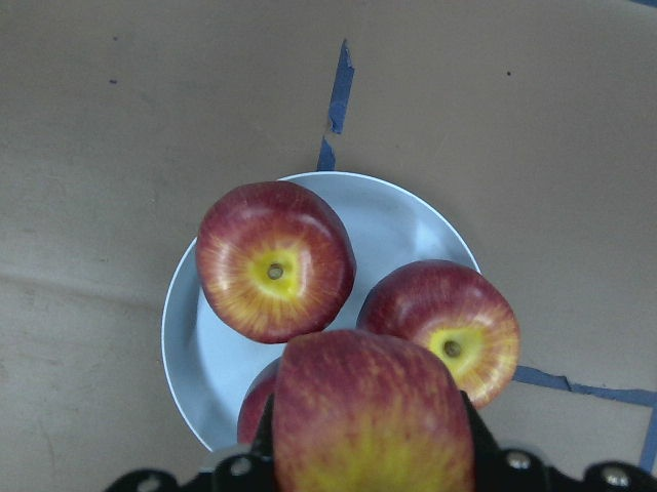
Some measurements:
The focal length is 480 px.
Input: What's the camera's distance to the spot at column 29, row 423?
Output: I'd say 28.0 cm.
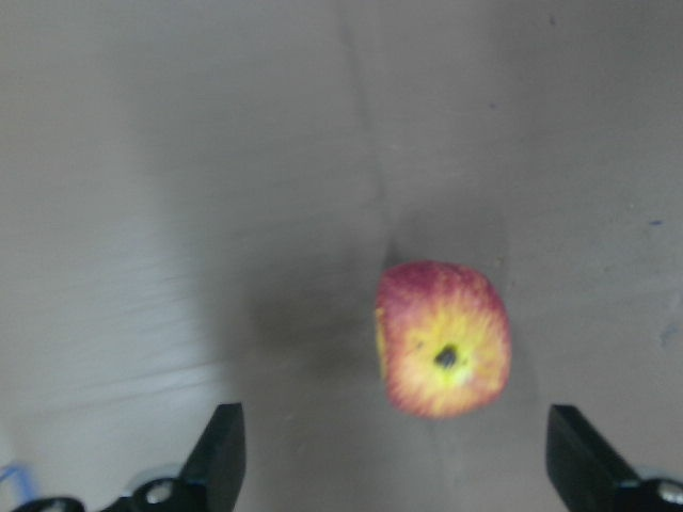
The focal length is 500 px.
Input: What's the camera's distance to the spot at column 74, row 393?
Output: I'd say 26.0 cm.
